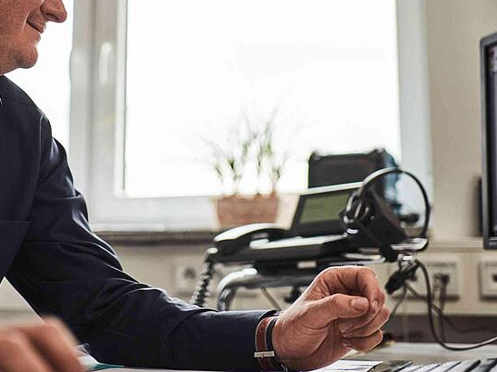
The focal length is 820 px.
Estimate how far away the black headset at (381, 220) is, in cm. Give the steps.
Edges: (389, 167), (389, 262)
True span ≈ 15.1 cm
Span in the image = 262 - 167 = 95 px
Depth = focal length × true span / span in the image = 820 × 15.1 / 95 = 130.3 cm
